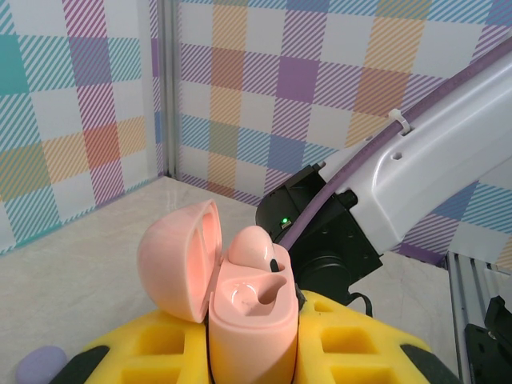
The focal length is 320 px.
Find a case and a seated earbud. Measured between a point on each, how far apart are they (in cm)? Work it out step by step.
Case: pixel (253, 319), depth ≈ 6.6 cm
Seated earbud: pixel (253, 247), depth ≈ 8.5 cm
Difference across the image ≈ 1.2 cm
Depth difference = 8.5 - 6.6 = 1.9 cm
Straight-line distance = √(difference across the image² + depth difference²) = √(1.2² + 1.9²) = 2.2 cm
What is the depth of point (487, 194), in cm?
60.2
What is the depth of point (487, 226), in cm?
62.1
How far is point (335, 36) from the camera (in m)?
0.619
